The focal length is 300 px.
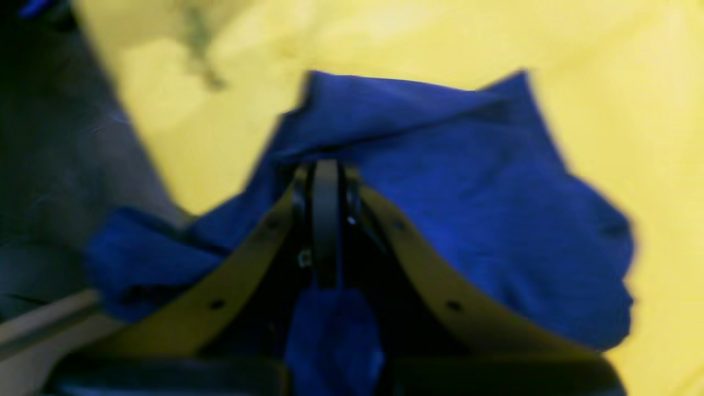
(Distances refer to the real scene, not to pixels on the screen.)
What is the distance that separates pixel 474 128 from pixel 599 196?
72mm

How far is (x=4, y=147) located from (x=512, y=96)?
158.2 cm

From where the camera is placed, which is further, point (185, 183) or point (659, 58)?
point (185, 183)

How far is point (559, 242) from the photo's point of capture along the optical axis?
6.14 inches

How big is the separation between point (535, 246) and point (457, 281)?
11.8cm

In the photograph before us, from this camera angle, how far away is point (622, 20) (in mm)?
142

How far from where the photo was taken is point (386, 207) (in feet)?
0.305

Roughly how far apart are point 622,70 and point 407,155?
11.0 cm

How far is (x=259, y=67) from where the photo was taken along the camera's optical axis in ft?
0.593

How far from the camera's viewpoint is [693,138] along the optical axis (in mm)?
140

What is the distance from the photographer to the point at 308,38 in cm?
17.3

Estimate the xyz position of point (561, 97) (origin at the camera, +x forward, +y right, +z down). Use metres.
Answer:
(0.152, 0.107, -0.051)

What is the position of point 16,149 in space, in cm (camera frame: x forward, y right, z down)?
(102.7, -116.3, -17.1)

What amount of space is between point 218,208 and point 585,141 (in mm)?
212

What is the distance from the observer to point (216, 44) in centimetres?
18.4

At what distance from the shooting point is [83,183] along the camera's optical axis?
38.67 inches

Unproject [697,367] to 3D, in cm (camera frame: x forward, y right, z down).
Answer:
(15.6, 18.5, 9.0)

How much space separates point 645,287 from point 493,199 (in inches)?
3.59

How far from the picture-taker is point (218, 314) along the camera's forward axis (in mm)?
55

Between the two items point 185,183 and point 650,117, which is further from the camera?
point 185,183
